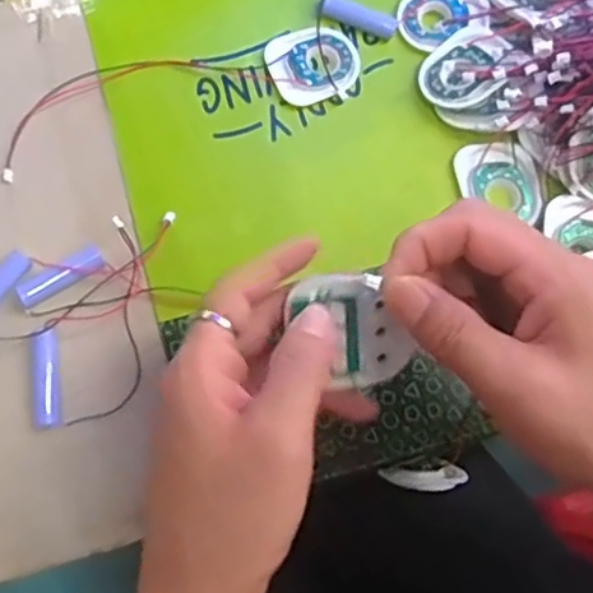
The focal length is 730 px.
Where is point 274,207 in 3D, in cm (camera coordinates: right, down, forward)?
(-1.4, -5.6, 43.7)

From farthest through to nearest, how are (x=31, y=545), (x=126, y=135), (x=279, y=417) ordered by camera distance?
(x=126, y=135) → (x=31, y=545) → (x=279, y=417)

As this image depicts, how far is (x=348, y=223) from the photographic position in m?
0.45

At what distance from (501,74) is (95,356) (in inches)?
11.25

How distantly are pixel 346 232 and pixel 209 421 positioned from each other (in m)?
0.20

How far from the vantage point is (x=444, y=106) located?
1.468ft

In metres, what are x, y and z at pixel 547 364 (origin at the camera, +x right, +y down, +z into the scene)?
(0.087, 0.021, 0.272)

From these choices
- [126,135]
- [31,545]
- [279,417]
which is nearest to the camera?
[279,417]

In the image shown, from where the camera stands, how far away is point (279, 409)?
0.28 m

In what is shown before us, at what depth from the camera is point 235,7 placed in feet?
1.48

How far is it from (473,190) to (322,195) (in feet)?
0.30

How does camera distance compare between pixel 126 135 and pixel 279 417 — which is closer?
pixel 279 417

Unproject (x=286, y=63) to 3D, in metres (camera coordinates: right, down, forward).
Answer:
(-0.007, -0.149, 0.446)

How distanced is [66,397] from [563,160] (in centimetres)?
31.3

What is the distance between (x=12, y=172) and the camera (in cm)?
40.8

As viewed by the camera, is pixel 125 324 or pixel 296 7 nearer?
pixel 125 324

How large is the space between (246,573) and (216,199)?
8.66 inches

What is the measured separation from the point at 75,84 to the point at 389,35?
20.4 centimetres

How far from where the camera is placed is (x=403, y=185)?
0.45m

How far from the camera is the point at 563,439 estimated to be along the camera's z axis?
0.28 metres

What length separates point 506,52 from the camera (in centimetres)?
43.9

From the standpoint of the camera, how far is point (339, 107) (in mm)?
451
